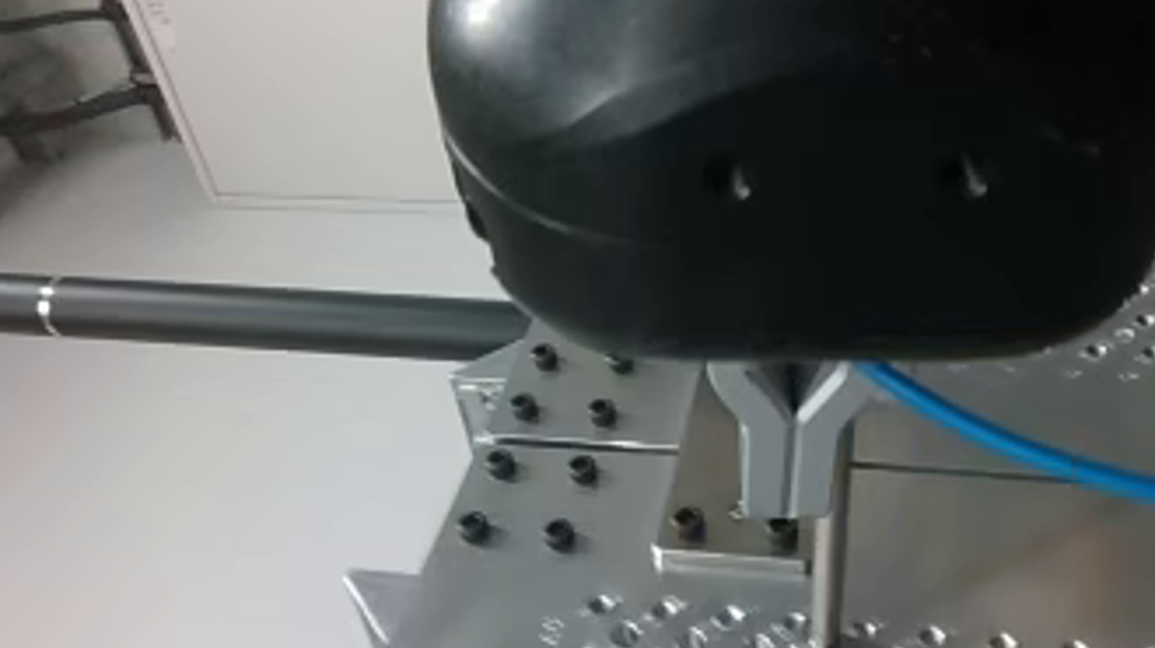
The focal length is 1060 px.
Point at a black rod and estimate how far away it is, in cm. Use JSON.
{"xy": [117, 309], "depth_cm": 51.2}
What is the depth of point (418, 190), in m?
1.750
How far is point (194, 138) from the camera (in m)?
1.740
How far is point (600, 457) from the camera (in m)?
0.381
